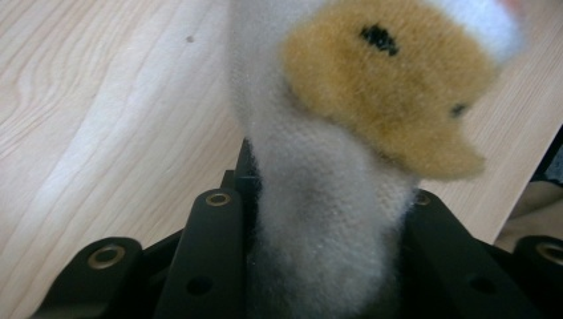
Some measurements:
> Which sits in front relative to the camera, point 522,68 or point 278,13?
Point 278,13.
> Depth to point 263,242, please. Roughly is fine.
Around 0.08m.
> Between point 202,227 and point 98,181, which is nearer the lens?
Point 202,227.
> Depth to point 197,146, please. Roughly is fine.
Around 0.16m.
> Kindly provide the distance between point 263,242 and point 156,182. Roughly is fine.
Around 0.10m.
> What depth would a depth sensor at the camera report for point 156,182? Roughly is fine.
Around 0.16m.
